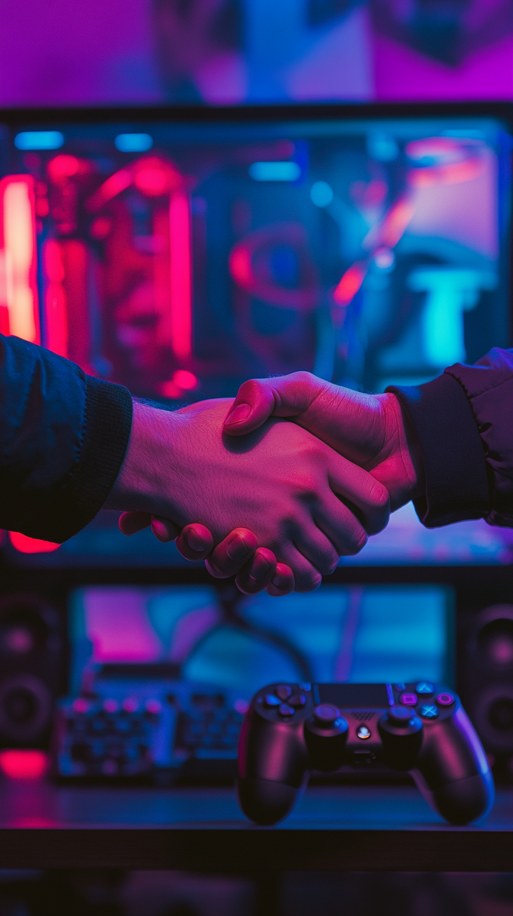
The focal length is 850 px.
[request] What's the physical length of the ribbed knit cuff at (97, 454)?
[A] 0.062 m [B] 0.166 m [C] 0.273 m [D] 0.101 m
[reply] [D]
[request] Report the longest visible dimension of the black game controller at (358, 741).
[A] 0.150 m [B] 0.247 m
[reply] [A]
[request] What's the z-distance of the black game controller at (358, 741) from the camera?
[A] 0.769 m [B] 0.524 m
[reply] [B]
